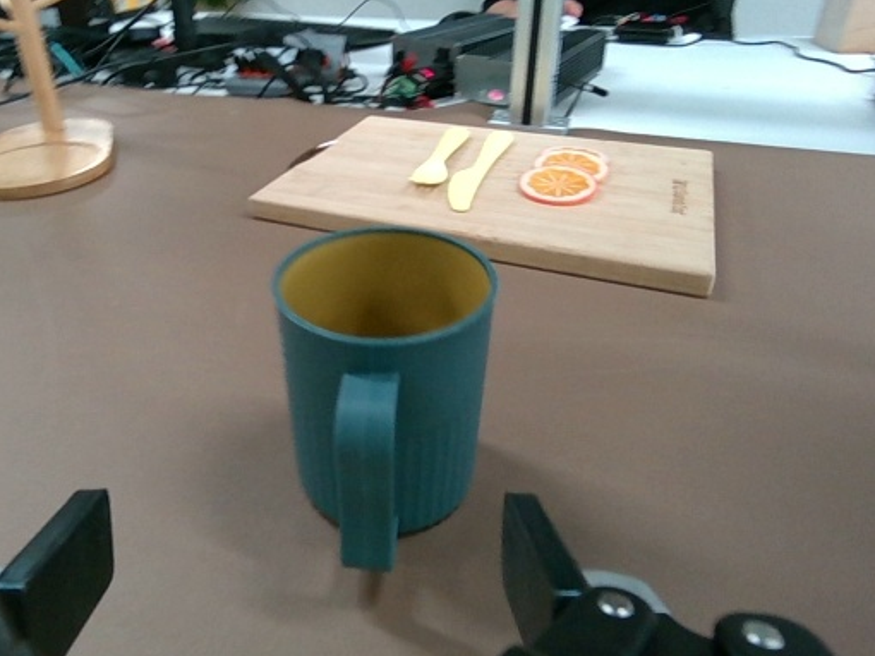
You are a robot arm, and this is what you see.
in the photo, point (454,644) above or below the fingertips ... below
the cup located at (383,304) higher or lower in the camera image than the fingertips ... higher
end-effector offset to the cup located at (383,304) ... 25 mm right; 40 mm up; 128 mm forward
